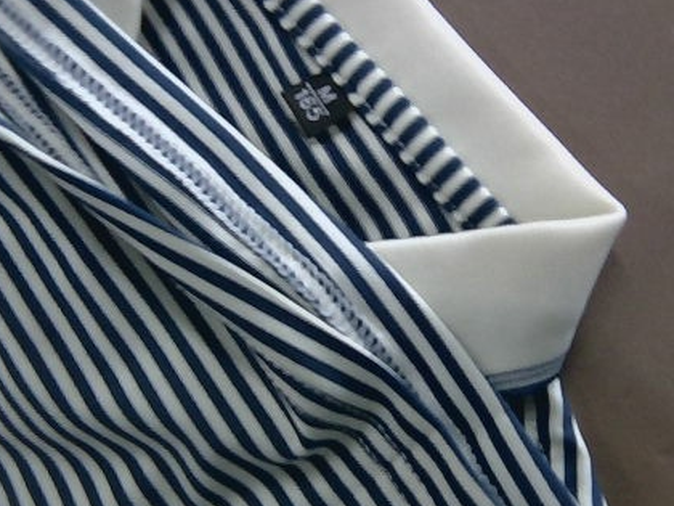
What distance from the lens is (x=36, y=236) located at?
192 millimetres

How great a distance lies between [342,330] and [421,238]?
28mm

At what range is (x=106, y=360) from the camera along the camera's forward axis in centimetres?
18.3

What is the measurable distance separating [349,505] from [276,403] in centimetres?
2.9

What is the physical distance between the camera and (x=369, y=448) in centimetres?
17.4

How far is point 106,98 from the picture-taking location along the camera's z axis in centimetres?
18.5

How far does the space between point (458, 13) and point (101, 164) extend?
98 mm

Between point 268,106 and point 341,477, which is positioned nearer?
point 341,477

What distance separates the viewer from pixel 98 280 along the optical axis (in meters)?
0.188

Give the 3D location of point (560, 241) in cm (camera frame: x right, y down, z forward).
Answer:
(5.0, -0.3, 16.4)

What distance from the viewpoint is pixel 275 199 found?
177 mm

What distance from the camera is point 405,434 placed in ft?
0.559

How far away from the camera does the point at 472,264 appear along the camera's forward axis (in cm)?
16.7

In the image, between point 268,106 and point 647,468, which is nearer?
point 647,468

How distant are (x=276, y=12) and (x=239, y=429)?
0.105 m

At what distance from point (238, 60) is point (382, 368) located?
90 mm

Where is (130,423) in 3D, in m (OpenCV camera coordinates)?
(-0.050, 0.041, 0.179)

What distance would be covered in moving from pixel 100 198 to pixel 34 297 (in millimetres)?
33

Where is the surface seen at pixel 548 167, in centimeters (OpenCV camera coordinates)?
(5.0, -2.0, 17.5)

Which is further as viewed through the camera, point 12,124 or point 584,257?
point 12,124

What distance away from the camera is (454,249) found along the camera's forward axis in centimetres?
16.9
